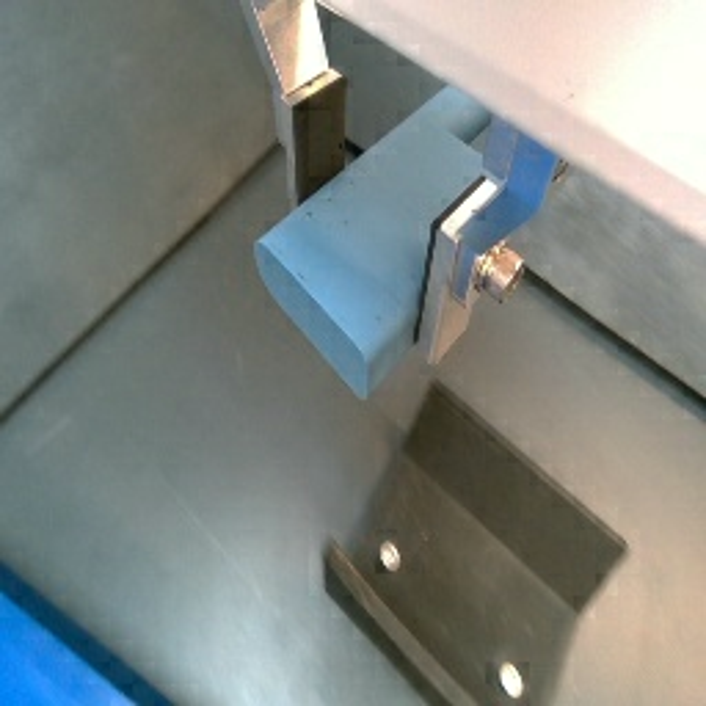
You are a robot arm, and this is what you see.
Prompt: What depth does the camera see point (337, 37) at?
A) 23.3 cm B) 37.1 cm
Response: B)

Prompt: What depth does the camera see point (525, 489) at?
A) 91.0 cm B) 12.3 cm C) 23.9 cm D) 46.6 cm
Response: C)

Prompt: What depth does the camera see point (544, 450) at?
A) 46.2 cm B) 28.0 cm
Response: B)

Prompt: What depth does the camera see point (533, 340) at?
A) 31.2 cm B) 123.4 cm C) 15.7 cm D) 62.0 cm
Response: A)

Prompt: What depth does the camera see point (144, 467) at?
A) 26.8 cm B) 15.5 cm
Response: A)

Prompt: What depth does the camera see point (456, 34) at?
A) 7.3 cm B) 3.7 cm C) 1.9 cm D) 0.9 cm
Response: A)

